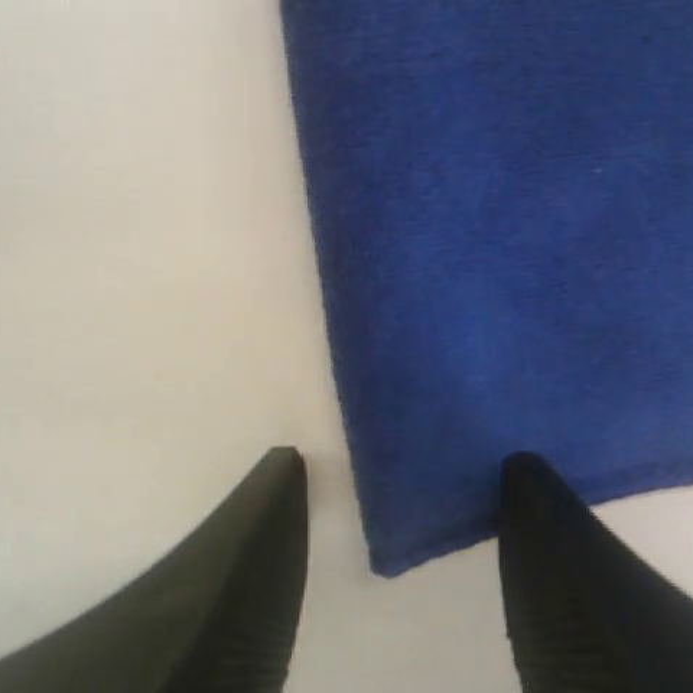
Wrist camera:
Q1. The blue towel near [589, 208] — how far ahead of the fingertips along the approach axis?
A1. about 2.6 cm

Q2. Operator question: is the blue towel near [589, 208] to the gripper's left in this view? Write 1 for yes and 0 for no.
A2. 0

